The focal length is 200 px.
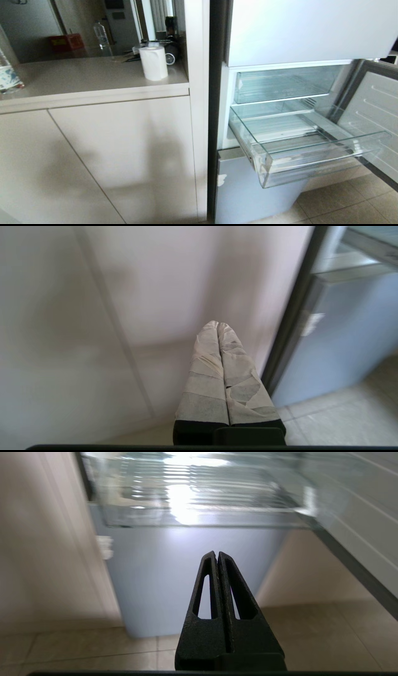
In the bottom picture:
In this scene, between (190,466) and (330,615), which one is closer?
(190,466)

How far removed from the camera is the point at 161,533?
59.5 centimetres

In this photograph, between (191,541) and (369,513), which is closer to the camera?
(369,513)

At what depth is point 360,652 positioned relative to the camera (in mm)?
1059

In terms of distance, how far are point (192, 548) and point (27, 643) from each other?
979mm

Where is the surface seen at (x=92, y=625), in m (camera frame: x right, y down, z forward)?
(-0.546, 0.323, 1.021)

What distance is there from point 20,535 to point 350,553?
0.878m

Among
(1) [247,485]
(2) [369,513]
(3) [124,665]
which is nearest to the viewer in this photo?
(2) [369,513]

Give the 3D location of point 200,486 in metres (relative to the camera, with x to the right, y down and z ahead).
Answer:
(0.002, -0.193, 0.514)

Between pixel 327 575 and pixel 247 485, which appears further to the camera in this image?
pixel 327 575

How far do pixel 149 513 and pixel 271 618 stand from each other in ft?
3.327

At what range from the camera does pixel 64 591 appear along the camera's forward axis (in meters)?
0.818

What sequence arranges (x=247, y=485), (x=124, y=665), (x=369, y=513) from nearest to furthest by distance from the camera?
(x=369, y=513) → (x=247, y=485) → (x=124, y=665)

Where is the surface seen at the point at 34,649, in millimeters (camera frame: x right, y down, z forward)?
(-793, 418, 962)

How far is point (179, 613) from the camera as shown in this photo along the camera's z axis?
901 mm

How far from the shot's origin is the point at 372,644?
109.2 centimetres

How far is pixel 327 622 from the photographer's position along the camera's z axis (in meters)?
1.165

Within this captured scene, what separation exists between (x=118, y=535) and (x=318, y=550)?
804mm

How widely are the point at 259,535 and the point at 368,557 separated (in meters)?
0.321

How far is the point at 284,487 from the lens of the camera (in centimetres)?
52.6

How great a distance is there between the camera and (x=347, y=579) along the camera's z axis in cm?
107.8

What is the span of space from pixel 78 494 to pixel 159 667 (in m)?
0.781

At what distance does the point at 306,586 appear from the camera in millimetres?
1074
